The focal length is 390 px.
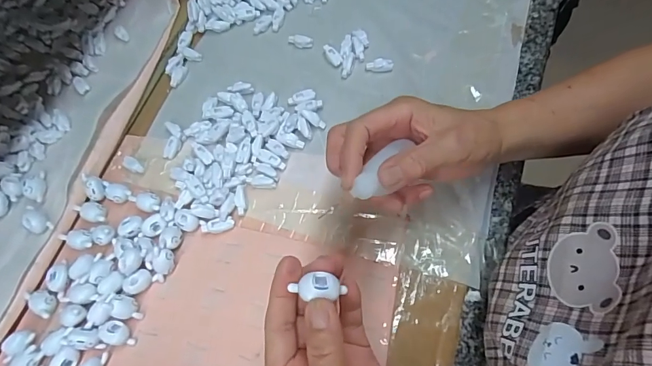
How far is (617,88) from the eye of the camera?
33.3cm

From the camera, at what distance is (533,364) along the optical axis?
8.51 inches

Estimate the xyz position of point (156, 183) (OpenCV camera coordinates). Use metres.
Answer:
(-0.170, 0.001, 0.395)

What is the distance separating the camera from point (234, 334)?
327 millimetres

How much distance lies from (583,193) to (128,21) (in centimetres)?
48.4

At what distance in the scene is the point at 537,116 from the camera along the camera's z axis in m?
0.310

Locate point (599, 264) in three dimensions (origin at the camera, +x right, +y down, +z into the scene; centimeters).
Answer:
(15.3, 4.6, 22.1)

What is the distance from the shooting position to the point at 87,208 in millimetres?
375

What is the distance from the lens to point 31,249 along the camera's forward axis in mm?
358

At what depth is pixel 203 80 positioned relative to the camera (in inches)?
17.89

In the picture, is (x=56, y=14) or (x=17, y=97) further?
(x=56, y=14)

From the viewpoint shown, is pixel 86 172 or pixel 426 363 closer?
pixel 426 363

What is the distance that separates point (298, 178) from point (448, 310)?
176 millimetres

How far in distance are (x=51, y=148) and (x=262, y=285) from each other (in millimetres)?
263

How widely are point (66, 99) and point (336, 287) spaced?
379 mm

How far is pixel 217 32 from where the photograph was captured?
18.64 inches

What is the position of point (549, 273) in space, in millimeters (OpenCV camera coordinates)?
(136, 55, 240)

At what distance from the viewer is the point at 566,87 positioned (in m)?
0.337

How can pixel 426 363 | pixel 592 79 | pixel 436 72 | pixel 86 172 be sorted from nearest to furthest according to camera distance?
1. pixel 426 363
2. pixel 592 79
3. pixel 86 172
4. pixel 436 72

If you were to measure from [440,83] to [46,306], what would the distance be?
1.401ft

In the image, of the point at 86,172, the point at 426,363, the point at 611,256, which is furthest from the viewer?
the point at 86,172

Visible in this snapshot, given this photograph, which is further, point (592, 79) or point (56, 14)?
point (56, 14)

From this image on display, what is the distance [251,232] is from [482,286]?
0.207 m
